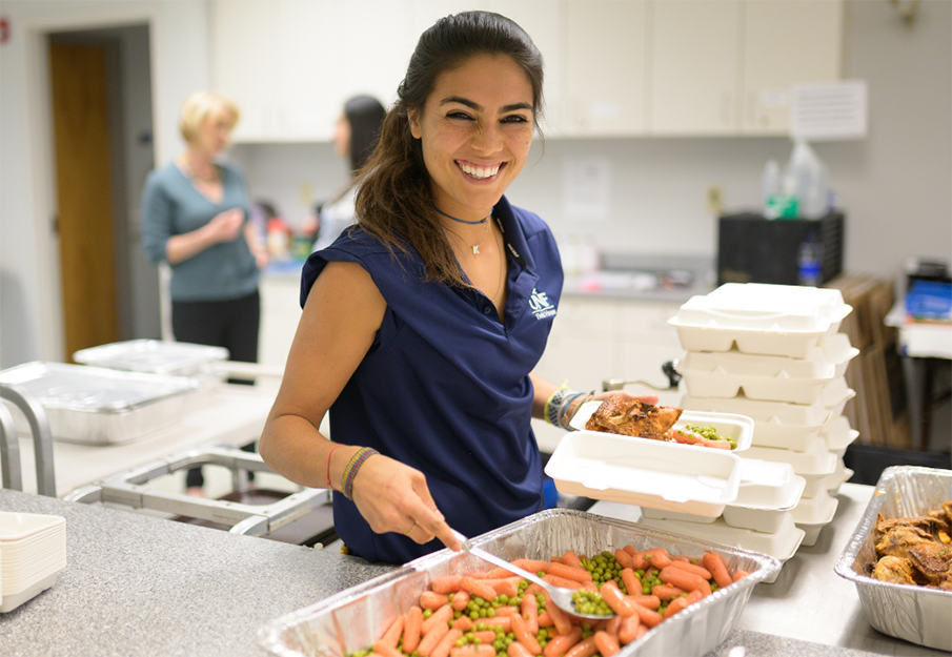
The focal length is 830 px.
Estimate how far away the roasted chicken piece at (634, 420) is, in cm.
122.1
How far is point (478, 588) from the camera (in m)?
1.055
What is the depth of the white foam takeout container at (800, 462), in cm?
137.3
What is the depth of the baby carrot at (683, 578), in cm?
105.2
